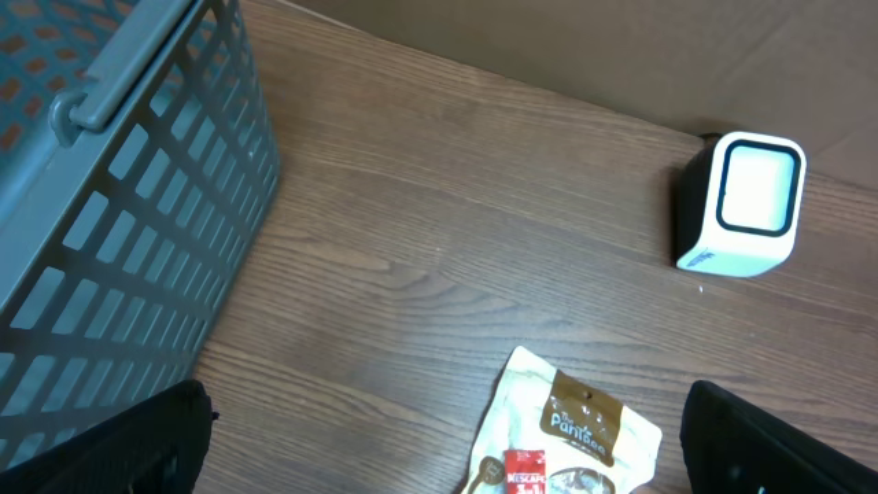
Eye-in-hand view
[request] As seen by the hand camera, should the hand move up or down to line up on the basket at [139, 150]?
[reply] Up
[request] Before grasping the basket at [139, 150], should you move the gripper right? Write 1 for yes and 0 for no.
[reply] 0
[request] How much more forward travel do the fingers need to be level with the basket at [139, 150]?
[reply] 0.141 m
